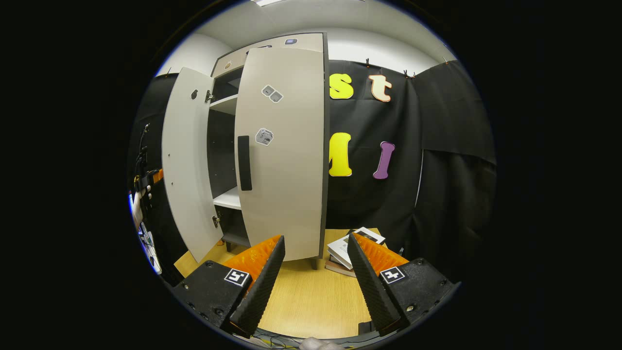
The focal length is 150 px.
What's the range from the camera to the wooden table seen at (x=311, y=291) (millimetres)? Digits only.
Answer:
420
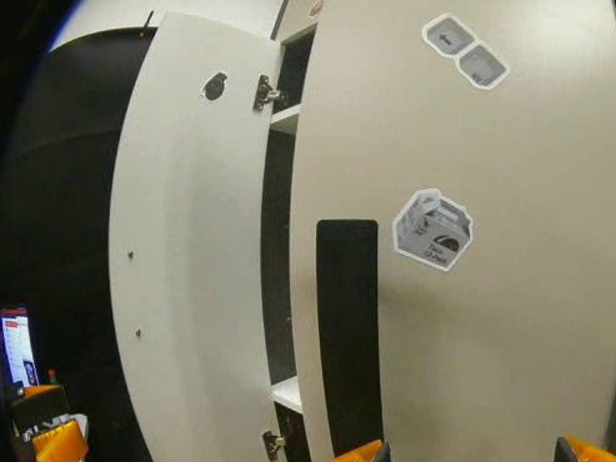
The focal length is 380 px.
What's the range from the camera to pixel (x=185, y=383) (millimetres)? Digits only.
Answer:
446
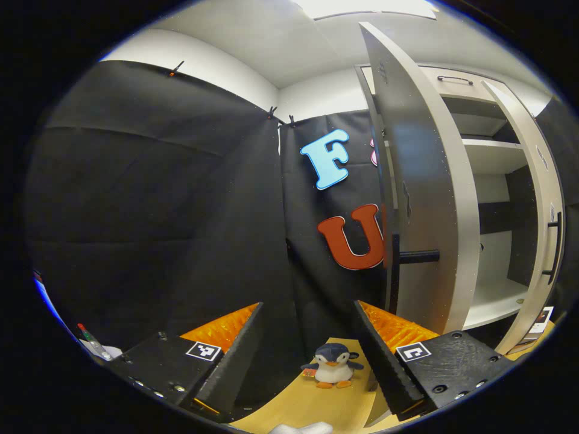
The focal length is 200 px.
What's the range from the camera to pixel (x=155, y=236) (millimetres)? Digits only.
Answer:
502
